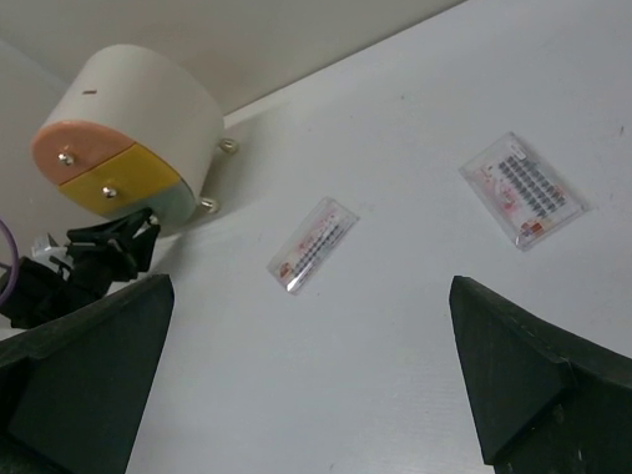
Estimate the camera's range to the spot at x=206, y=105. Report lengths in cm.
Roughly 77.5 cm from the viewpoint.
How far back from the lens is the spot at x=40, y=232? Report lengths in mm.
Close to 865 mm.
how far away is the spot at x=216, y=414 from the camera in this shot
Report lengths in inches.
Roughly 21.7 in.
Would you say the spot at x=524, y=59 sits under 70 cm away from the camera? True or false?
True.
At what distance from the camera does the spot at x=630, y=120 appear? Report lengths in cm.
The depth is 40.9 cm.
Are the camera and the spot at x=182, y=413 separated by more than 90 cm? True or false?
False.
